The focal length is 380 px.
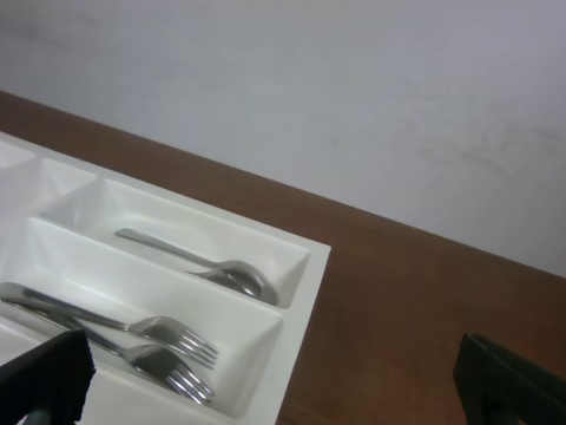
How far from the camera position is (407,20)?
51.2 cm

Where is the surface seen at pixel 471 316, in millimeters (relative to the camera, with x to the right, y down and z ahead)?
(214, 119, 440)

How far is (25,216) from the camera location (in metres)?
0.325

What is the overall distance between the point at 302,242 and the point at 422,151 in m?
0.287

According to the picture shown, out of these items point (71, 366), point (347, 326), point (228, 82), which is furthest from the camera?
point (228, 82)

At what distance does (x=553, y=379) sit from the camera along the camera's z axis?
0.228ft

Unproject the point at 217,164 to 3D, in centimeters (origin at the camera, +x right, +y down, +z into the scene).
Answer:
(-11.1, -8.1, 64.6)

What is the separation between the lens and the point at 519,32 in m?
0.489

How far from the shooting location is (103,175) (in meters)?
0.419

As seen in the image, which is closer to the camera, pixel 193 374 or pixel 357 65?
pixel 193 374

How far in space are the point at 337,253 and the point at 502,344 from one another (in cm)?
20.2

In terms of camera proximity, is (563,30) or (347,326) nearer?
(347,326)

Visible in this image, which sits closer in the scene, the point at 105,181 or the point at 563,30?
the point at 105,181

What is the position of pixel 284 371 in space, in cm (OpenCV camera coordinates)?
(0.1, 10.3, 24.9)

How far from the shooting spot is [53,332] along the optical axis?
0.279m

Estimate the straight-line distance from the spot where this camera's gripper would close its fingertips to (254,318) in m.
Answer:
0.214

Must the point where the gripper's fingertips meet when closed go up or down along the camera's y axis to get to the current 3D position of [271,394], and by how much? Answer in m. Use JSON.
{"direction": "down", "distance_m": 0.076}

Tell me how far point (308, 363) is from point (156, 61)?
52.3 centimetres

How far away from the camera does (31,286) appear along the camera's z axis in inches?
12.47

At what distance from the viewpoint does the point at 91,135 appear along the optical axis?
631mm

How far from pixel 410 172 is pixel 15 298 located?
0.517m

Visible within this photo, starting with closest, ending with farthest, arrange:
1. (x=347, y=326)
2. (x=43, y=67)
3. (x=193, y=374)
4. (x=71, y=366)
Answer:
(x=71, y=366) → (x=193, y=374) → (x=347, y=326) → (x=43, y=67)

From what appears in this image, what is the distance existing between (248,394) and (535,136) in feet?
1.693

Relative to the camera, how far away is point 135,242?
0.401 meters

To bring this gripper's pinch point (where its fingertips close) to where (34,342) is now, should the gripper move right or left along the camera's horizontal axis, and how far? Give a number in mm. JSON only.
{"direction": "left", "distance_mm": 147}

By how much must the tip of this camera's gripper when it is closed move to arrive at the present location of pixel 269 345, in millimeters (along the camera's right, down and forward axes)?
(-7, 63, 186)

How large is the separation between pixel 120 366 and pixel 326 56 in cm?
47.3
